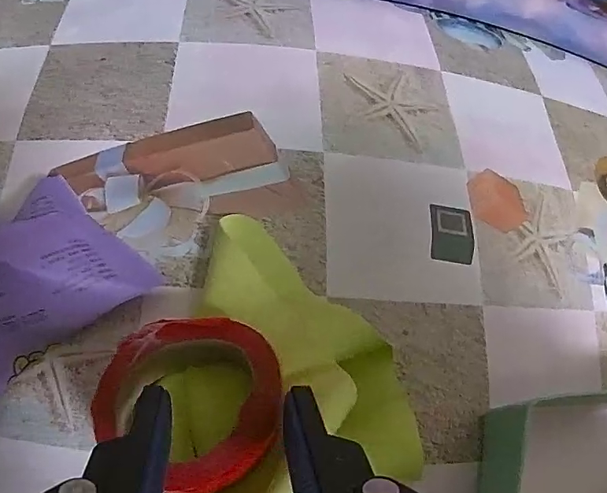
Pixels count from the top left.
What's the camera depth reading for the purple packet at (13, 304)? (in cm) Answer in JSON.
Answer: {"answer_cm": 12.9}
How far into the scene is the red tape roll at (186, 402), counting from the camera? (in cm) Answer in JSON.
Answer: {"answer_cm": 13.0}
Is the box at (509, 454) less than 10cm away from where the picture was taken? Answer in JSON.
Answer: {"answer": false}
